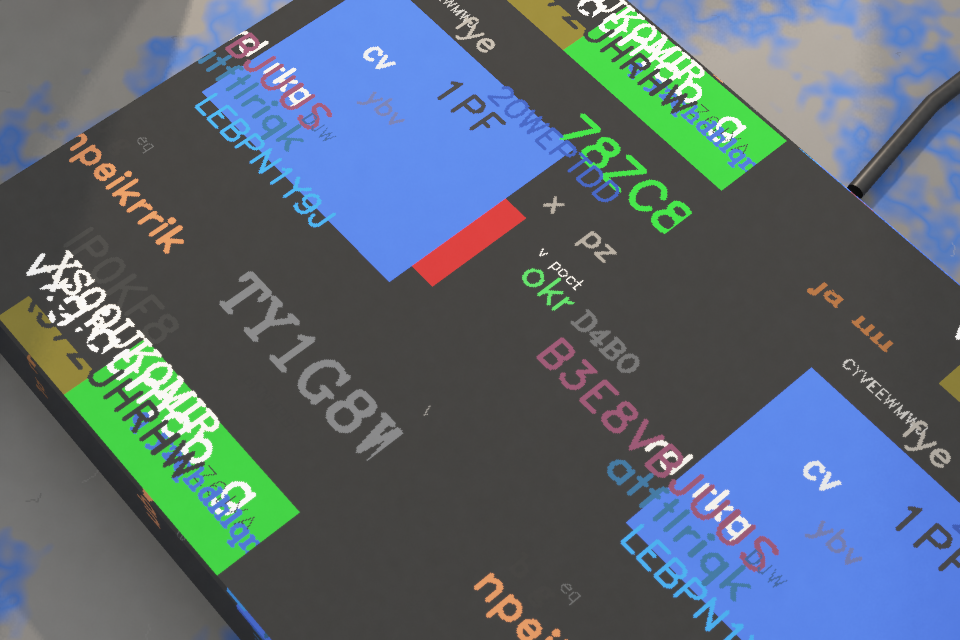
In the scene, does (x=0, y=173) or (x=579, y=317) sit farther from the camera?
(x=0, y=173)

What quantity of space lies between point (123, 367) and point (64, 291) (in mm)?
24

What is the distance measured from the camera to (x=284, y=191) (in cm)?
38.4

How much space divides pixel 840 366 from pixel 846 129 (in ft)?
0.292

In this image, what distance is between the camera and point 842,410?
1.181 ft

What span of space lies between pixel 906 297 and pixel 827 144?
67 millimetres

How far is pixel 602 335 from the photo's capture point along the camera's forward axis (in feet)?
1.206

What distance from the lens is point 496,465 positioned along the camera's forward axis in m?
0.351

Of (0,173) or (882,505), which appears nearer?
(882,505)

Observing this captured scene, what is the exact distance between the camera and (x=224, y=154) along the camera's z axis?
389 mm

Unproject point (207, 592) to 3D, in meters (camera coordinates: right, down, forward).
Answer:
(-0.057, 0.057, 0.356)

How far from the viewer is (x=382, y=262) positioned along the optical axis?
37.5cm

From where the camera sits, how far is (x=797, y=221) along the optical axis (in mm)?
384

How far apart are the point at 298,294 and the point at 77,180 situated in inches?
2.32

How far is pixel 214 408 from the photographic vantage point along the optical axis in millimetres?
356

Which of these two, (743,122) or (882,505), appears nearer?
(882,505)

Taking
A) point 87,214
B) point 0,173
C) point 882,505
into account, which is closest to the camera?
point 882,505

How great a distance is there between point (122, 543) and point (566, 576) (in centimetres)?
10.0

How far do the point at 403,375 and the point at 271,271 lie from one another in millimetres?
39

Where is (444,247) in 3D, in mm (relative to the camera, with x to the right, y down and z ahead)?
(-8, -16, 378)

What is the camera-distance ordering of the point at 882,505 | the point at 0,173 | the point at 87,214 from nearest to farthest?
the point at 882,505 < the point at 87,214 < the point at 0,173

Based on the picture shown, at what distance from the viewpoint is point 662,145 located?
0.393 m

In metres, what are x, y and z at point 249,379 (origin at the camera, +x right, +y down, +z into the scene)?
(-0.049, 0.013, 0.360)
